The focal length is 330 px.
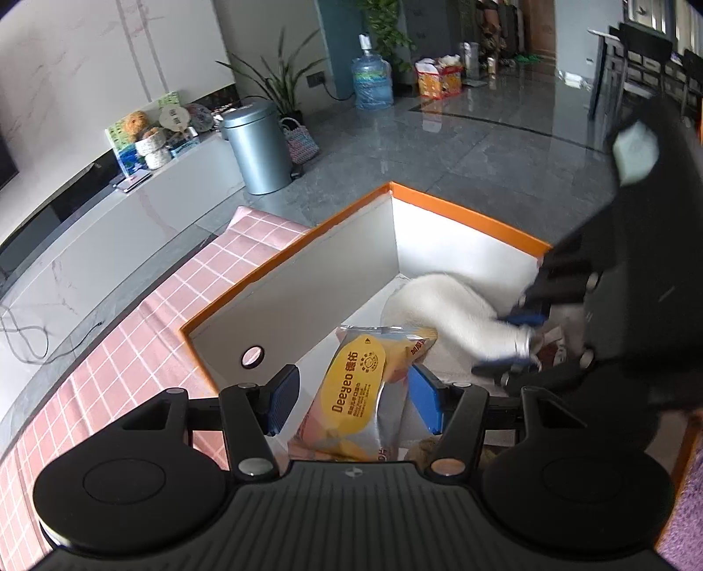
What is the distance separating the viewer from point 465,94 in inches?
82.63

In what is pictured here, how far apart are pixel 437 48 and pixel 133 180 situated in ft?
7.972

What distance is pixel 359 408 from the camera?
0.674ft

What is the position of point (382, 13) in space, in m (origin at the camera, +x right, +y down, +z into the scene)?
(0.206, -1.992, 1.672)

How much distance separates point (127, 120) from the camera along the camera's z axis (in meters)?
1.038

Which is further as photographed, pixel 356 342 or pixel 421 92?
pixel 421 92

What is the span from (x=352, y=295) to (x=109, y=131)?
1.496 meters

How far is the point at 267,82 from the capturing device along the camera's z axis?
1365 millimetres

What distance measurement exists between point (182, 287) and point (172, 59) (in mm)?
1469

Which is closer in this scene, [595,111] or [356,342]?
[356,342]

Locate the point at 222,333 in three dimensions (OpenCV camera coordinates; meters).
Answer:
(-0.092, 0.027, 0.215)

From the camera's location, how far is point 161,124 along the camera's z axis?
1.159m

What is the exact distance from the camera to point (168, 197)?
1211 millimetres

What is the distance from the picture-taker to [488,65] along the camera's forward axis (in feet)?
8.552

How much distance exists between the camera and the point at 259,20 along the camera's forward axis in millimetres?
1306

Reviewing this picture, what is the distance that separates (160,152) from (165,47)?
1.869ft

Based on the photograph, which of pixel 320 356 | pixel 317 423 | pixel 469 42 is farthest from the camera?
pixel 469 42

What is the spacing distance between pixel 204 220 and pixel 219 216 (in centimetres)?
8.3

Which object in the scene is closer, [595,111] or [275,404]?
[275,404]

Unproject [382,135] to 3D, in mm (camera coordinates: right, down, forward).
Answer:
(159, -870, 1638)

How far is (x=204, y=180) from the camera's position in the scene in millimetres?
1316

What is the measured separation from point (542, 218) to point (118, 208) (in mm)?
1617

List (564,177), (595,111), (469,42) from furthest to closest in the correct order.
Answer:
(469,42), (595,111), (564,177)
